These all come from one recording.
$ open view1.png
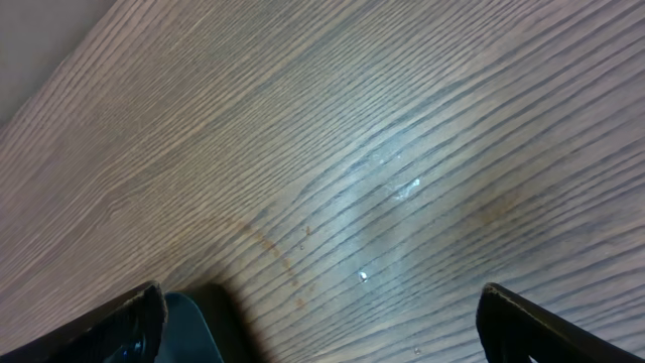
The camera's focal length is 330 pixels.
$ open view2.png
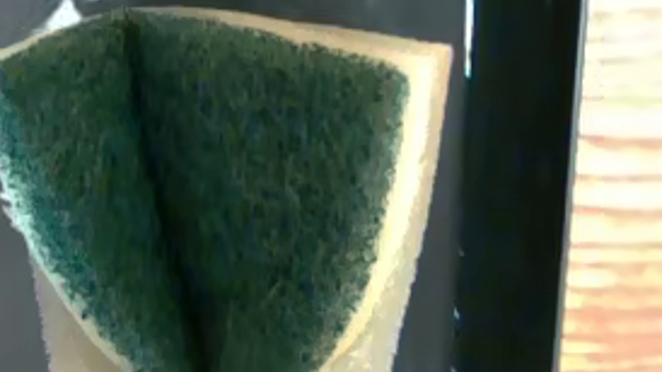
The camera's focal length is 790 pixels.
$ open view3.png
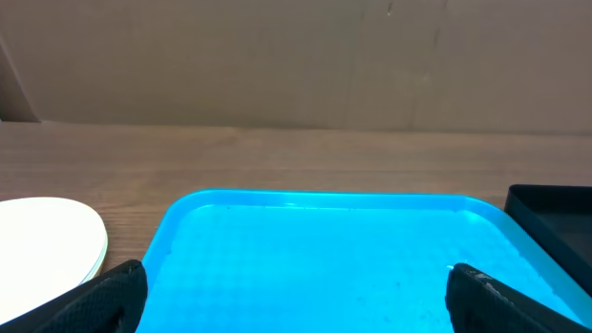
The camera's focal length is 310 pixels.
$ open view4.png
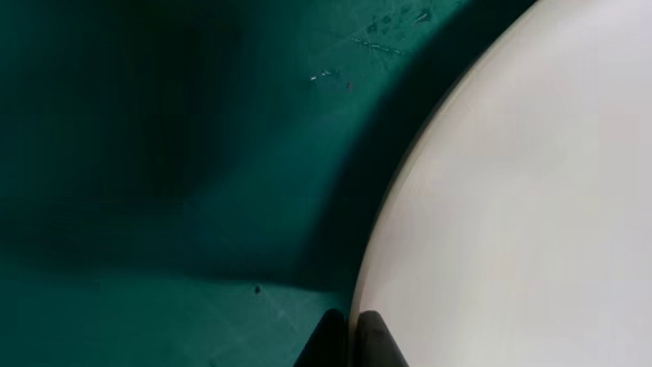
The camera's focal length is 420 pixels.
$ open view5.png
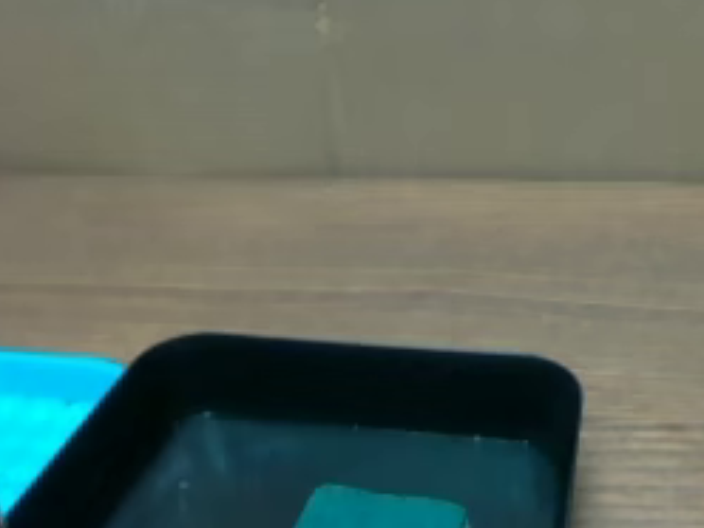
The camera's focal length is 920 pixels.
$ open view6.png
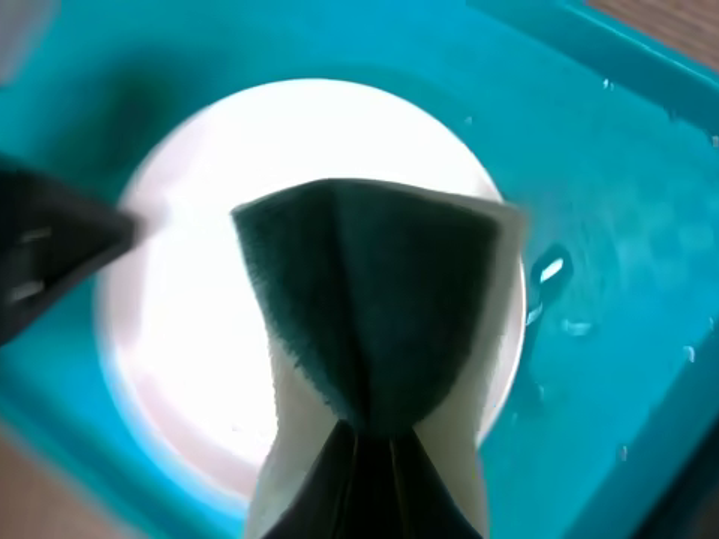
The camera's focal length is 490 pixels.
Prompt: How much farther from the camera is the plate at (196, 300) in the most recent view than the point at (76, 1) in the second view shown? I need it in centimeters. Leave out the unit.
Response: 7.3

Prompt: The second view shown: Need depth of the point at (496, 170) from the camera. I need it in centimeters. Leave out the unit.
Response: 18.2

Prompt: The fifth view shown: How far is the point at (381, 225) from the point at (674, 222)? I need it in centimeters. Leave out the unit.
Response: 18.2

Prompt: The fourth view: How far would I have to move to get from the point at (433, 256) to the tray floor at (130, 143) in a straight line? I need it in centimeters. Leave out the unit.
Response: 7.4

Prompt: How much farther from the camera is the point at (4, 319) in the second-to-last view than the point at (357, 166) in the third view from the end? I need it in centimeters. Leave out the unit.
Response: 43.0

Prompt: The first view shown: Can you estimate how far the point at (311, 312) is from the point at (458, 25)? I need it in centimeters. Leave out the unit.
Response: 23.1

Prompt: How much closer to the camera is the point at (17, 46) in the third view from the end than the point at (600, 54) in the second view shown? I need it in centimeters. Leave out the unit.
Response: 11.7

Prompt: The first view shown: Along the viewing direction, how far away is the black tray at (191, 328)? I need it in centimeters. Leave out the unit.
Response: 28.9

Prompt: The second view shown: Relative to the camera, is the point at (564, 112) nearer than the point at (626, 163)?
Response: yep

